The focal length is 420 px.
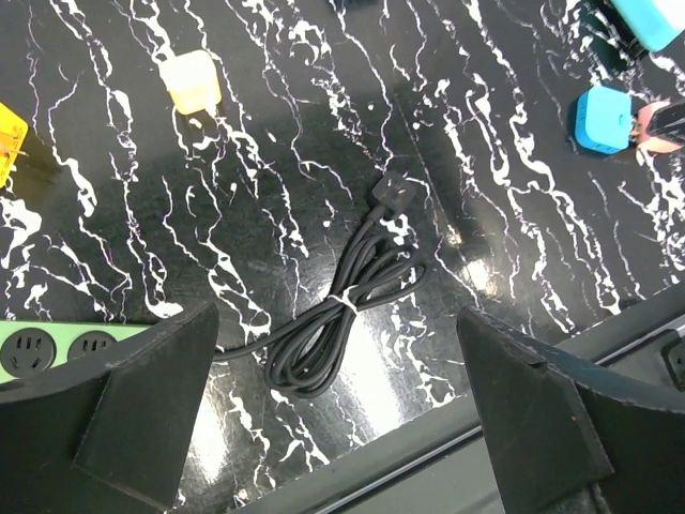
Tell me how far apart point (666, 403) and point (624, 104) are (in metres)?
0.496

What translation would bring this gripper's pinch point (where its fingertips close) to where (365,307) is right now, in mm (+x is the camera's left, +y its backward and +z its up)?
(-20, -214, -21)

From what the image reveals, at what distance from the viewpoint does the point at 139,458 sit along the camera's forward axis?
0.093m

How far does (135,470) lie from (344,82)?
0.389m

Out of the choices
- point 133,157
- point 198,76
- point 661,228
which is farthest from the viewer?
point 661,228

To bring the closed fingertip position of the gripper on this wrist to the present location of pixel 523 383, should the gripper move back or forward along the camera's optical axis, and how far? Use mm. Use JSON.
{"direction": "back", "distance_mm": 52}

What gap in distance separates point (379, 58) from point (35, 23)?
31.2 centimetres

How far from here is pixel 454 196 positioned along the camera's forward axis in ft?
1.360

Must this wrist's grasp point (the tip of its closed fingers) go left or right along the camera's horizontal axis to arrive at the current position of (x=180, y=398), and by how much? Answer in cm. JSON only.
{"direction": "left", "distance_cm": 4.4}

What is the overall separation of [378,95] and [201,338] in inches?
13.69

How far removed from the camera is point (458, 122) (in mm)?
426

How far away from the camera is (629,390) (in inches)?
2.97

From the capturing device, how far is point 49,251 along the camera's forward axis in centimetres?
34.3

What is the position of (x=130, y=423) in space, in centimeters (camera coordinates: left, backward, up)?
(4.6, -8.8, -3.5)

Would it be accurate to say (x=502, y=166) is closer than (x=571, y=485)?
No

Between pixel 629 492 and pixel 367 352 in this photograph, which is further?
pixel 367 352

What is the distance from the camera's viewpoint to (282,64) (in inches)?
15.73

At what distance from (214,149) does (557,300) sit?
1.198ft

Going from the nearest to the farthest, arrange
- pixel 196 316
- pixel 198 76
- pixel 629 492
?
1. pixel 629 492
2. pixel 196 316
3. pixel 198 76

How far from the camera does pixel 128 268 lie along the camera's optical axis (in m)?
0.352

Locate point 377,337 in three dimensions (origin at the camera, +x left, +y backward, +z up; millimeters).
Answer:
(-30, -383, -70)

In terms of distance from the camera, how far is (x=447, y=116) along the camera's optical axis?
1.393 feet

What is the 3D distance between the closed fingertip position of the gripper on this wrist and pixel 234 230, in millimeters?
247

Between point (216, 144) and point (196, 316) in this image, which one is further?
point (216, 144)

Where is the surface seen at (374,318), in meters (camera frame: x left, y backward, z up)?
(-0.028, -0.385, -0.053)

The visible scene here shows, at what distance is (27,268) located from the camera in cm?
33.8

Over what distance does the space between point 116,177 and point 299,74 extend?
19.3 cm
